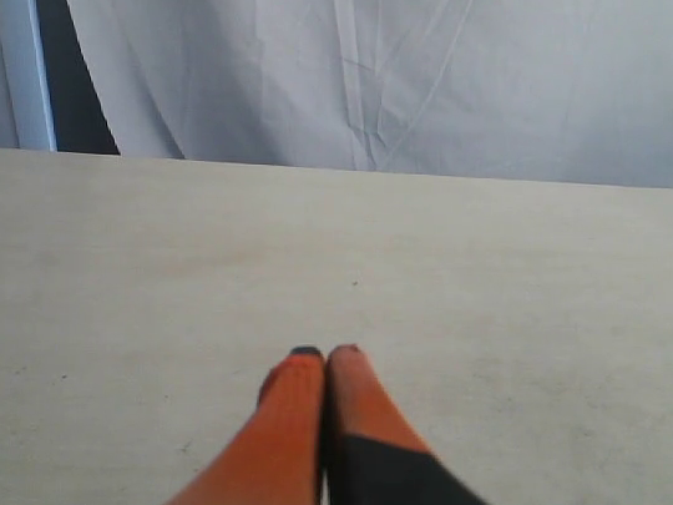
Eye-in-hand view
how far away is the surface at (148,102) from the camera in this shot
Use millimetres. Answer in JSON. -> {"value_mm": 833}
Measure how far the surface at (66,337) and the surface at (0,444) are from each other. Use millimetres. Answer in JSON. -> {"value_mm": 92}
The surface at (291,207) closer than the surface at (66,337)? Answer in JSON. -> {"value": false}
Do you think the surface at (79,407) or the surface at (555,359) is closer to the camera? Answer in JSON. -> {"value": "surface at (79,407)"}
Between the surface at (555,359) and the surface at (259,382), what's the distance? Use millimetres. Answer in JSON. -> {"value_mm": 204}
